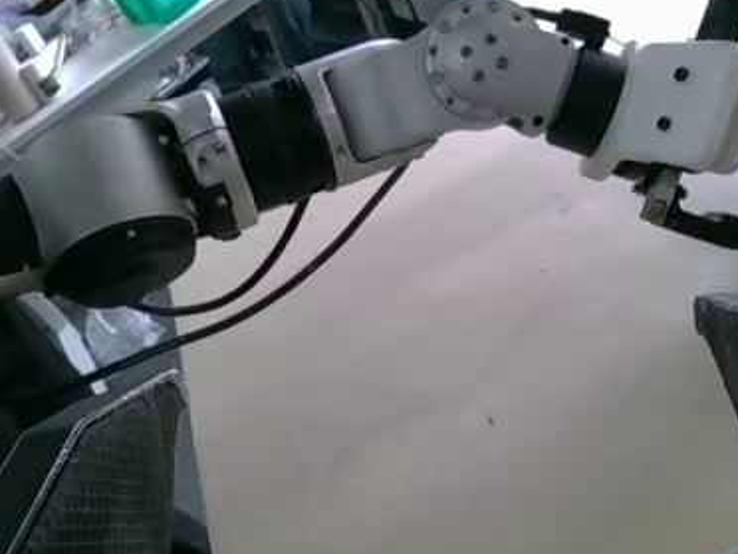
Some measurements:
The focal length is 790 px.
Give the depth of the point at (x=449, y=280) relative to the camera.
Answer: 0.497 m
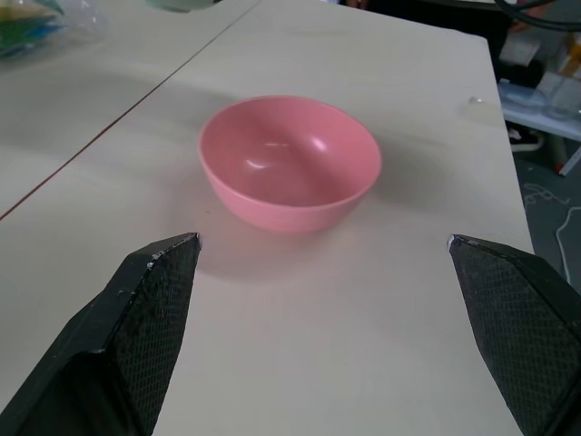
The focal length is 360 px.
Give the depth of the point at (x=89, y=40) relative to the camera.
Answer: 0.415 m
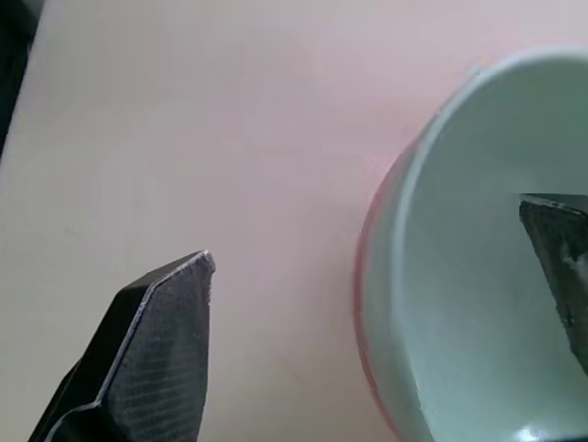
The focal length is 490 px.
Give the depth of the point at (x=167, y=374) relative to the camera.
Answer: 0.078 m
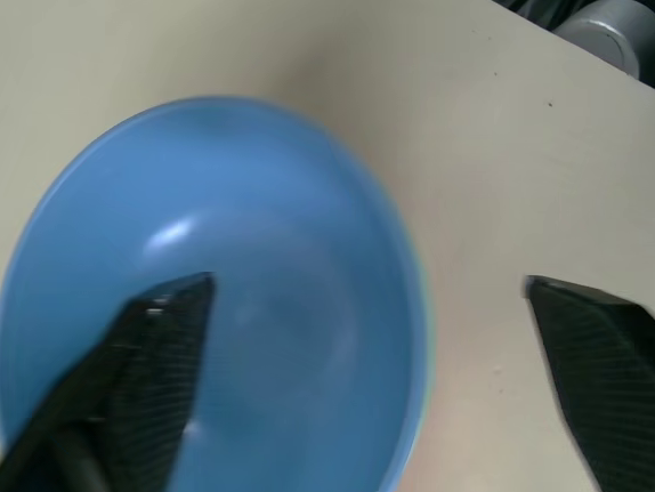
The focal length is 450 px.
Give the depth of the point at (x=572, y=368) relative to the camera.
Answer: 0.084 m
